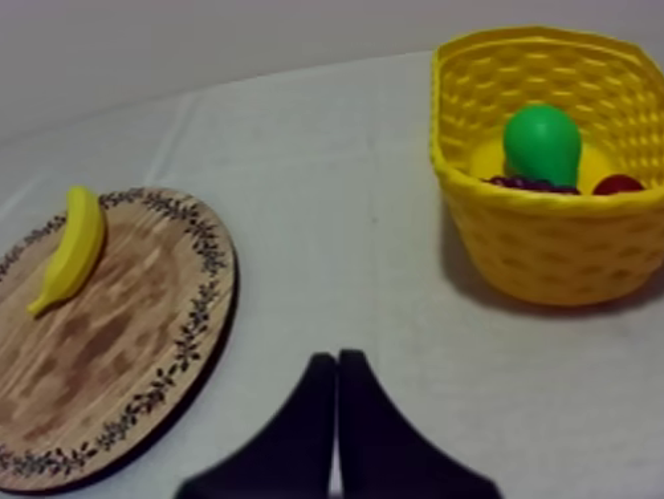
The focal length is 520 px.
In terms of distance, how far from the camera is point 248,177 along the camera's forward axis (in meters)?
0.47

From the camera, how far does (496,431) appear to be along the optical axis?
0.26 metres

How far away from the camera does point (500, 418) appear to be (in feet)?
0.87

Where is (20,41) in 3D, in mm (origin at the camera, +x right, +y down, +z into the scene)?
(-434, -286, 577)

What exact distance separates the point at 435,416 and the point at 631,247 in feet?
0.48

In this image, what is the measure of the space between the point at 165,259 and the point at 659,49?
64.7 centimetres

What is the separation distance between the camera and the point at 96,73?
62.1 cm

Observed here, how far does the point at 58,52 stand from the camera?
1.953 ft

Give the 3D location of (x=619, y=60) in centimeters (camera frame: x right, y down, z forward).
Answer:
(23.1, -15.4, 34.9)

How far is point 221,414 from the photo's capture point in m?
0.30

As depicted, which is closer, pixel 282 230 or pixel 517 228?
pixel 517 228

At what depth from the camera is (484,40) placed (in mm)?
379

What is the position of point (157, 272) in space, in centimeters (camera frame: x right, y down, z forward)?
(-14.1, 1.8, 39.8)

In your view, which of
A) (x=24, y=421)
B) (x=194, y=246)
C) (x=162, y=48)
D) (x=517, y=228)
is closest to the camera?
(x=517, y=228)

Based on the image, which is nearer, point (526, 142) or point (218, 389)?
point (218, 389)

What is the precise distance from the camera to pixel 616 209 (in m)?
0.23

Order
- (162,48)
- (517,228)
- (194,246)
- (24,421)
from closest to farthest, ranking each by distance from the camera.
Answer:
(517,228) → (24,421) → (194,246) → (162,48)

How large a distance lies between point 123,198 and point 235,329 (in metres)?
0.22

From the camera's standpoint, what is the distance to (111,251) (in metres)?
0.43

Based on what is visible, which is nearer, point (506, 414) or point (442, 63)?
point (506, 414)

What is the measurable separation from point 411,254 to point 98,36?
510 mm

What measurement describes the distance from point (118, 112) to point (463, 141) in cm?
48.4

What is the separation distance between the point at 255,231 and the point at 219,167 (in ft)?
0.37
